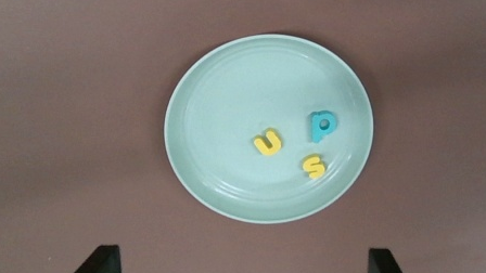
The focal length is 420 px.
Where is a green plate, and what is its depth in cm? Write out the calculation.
Position in the image: (257, 83)
Edges: (165, 128), (372, 128)
Apparent size = 372 - 165 = 207 px
Physical size ≈ 19.6 cm
Distance from the camera = focal length × physical size / apparent size = 420 × 19.6 / 207 = 39.8 cm
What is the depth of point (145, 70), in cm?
39.5
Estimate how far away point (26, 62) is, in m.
0.386
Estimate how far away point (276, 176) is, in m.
0.440
